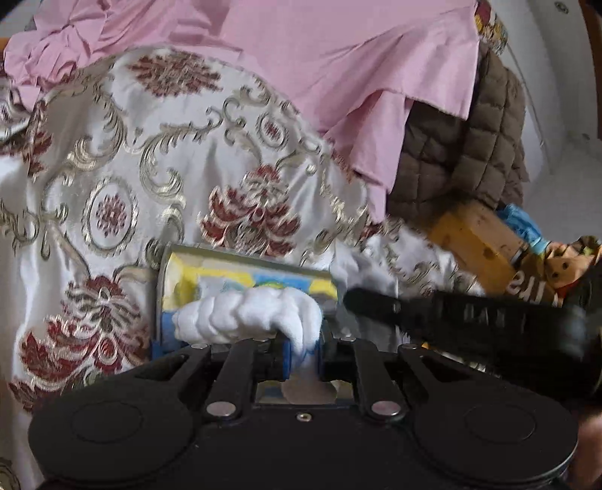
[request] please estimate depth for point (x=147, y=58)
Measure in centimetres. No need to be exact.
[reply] 33 cm.
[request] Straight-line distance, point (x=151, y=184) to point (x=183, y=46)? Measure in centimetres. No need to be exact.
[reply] 36 cm.
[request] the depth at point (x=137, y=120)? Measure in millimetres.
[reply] 272 mm.
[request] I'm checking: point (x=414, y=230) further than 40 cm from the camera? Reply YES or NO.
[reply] YES.
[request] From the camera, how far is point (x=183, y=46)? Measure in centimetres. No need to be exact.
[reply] 40 cm.
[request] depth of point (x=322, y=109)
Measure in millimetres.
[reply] 759 mm.
